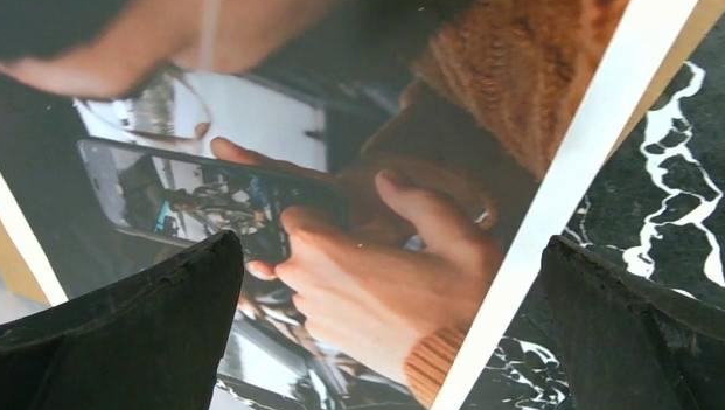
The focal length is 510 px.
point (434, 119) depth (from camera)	17.9 cm
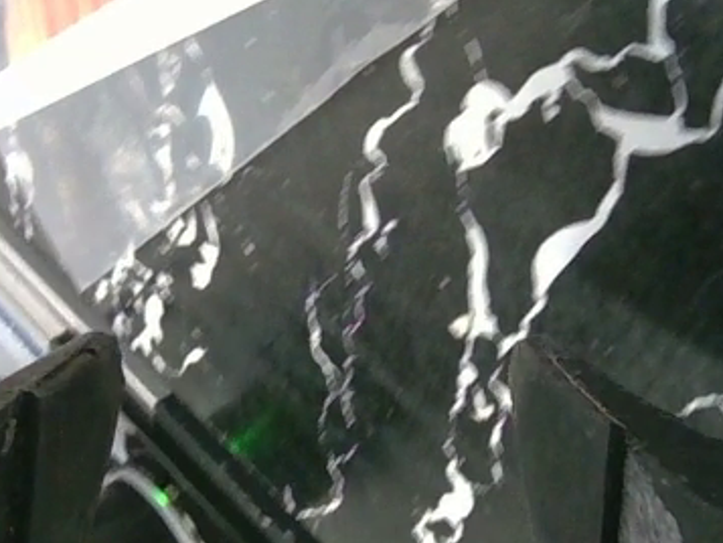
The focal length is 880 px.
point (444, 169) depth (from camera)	17.8 cm
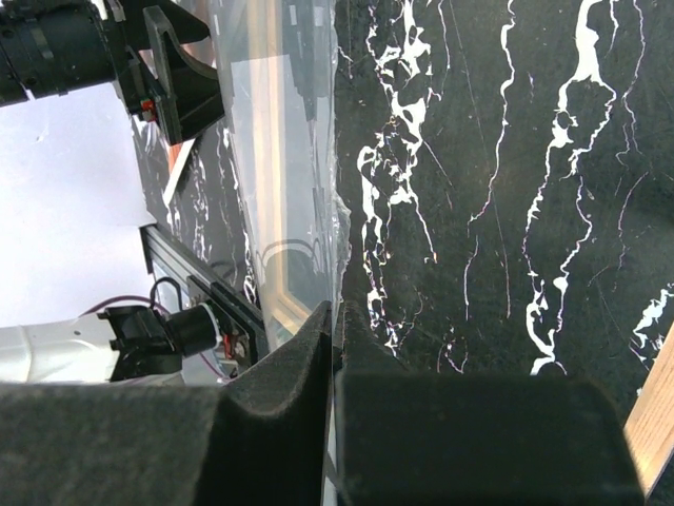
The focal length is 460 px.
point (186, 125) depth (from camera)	36.6 cm
